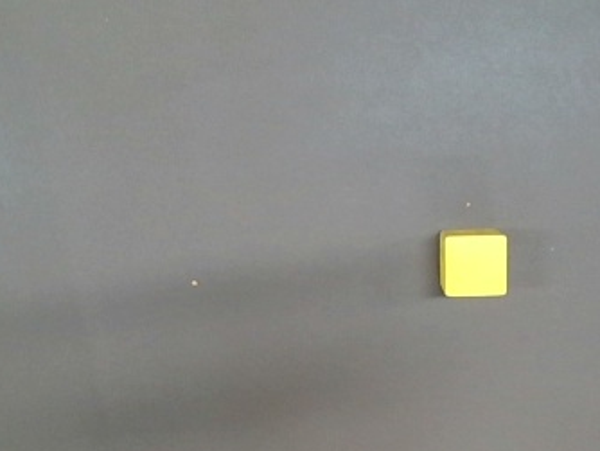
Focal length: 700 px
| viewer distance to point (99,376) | 64.1 cm. |
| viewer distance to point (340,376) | 61.3 cm. |
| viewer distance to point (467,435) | 60.4 cm. |
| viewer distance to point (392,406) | 61.0 cm. |
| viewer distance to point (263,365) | 62.1 cm. |
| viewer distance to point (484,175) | 58.0 cm. |
